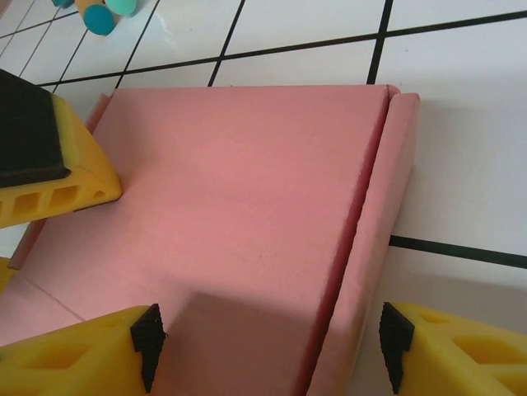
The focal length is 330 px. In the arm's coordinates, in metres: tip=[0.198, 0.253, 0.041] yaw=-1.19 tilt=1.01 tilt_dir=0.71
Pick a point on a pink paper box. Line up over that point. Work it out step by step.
Pink paper box: at (249, 224)
Where the gripper would land: (270, 321)
Offset right in the picture ≈ 0.001 m
Offset up in the picture ≈ 0.024 m
Picture right, in the arm's axes = (cos(yaw), sin(yaw)) = (cos(-1.19), sin(-1.19)) = (0.372, -0.928)
Picture up, in the arm's axes = (-sin(yaw), cos(yaw)) = (0.928, 0.372)
Move = offset right × picture right + offset up × picture up = 0.001 × (0.372, -0.928) + 0.024 × (0.928, 0.372) = (0.023, 0.008) m
Target = tip + move = (0.198, 0.253) + (0.023, 0.008) = (0.221, 0.261) m
Distance to move = √(0.023² + 0.008²) = 0.024 m
Lined up before moving (within 0.02 m)? 0.024 ≥ 0.02, so no
